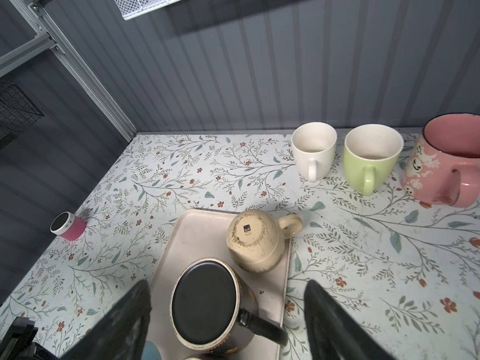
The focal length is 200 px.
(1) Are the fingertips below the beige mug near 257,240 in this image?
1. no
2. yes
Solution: 2
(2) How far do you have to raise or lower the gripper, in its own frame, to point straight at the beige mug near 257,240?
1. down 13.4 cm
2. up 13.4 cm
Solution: 1
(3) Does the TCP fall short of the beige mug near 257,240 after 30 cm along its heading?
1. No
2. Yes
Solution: 1
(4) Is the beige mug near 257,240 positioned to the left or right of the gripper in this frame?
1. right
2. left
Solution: 1
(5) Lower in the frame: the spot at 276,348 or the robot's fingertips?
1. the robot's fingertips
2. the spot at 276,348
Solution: 2
